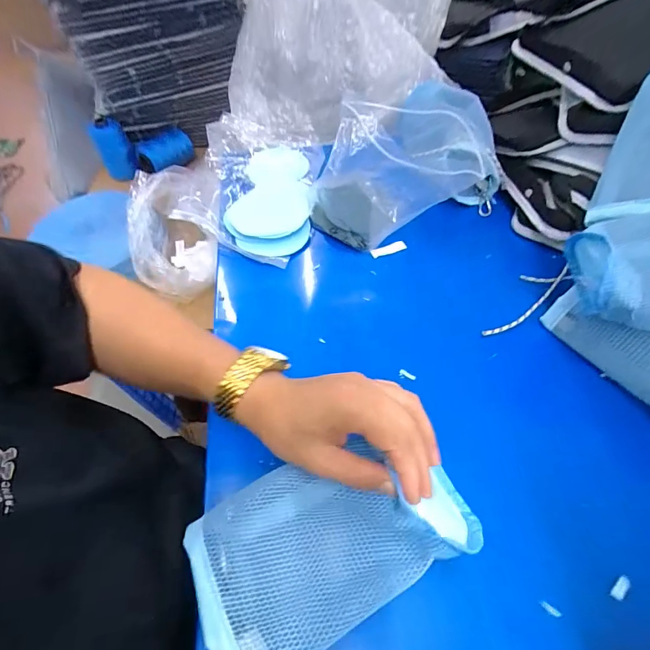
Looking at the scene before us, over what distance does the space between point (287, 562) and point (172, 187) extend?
602 mm

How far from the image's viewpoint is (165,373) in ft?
1.032

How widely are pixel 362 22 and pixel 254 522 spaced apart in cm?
73.0

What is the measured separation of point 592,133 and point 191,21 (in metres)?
0.680

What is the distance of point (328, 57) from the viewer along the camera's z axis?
2.091ft

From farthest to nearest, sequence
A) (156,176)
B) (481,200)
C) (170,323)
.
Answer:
(156,176)
(481,200)
(170,323)

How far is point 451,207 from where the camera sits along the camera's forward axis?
57.8 centimetres

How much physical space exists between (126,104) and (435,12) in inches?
24.42

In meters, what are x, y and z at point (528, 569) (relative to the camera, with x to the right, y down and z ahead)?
(0.215, 0.257, 0.396)

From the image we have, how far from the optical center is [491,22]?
697 millimetres

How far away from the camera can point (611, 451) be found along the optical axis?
412mm

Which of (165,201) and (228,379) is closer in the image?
(228,379)

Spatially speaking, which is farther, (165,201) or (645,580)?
(165,201)

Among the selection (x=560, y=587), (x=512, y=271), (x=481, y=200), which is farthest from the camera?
(x=481, y=200)

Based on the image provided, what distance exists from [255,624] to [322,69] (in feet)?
2.483

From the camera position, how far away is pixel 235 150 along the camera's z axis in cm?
66.0

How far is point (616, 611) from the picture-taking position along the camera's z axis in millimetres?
334

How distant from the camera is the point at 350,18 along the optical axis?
0.595 metres

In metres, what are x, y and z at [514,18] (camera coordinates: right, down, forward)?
(0.348, -0.565, 0.692)

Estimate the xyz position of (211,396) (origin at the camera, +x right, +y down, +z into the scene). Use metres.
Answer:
(-0.089, 0.056, 0.296)

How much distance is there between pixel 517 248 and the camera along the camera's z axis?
538mm

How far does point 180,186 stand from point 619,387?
2.293 ft

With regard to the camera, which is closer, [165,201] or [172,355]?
[172,355]
